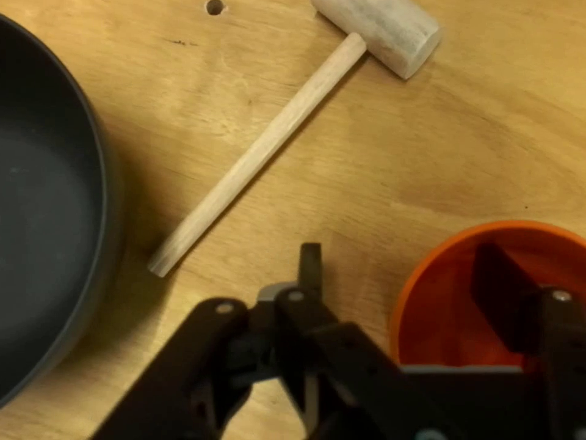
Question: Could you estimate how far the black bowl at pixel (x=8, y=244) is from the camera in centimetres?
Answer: The black bowl at pixel (x=8, y=244) has a depth from the camera of 23.3 centimetres.

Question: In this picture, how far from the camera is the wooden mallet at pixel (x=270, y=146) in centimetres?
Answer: The wooden mallet at pixel (x=270, y=146) sits 22.1 centimetres from the camera.

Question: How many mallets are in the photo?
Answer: There is one mallet in the photo.

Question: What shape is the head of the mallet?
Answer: A cylinder

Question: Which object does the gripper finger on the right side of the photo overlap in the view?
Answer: The orange round container

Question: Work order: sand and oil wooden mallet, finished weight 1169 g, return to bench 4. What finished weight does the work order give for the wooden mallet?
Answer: The work order gives a finished weight of 1169 g.

